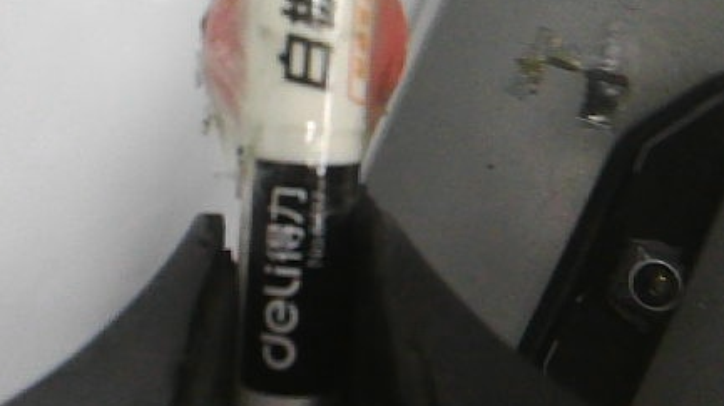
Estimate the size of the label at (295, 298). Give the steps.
Real span ≈ 2.9 cm
Endpoints: (289, 395), (305, 167)
Span in the image = √((305 − 289)² + (395 − 167)²) = 229 px
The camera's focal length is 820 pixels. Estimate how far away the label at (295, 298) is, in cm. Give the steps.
Depth = focal length × real span ÷ span in the image = 820 × 2.9 ÷ 229 = 10.4 cm
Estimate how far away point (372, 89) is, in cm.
10.6
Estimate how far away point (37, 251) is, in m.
0.298
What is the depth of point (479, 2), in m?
1.082
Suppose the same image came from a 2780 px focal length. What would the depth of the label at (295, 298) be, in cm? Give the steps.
Depth = focal length × real span ÷ span in the image = 2780 × 2.9 ÷ 229 = 35.2 cm
